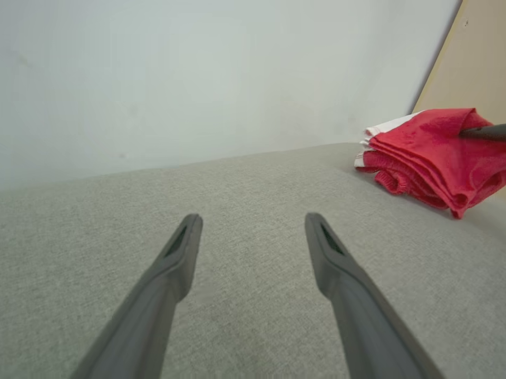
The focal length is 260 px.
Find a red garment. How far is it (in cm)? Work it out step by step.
Pixel: (442, 167)
Endpoints: (398, 126), (489, 195)
Span in the image = √((489 − 398)² + (195 − 126)²) = 114 px
Physical span ≈ 13.5 cm
Depth = focal length × physical span / span in the image = 260 × 13.5 / 114 = 30.8 cm
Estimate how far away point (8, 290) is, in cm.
13.4
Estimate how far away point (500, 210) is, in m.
0.35
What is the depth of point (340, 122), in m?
0.94
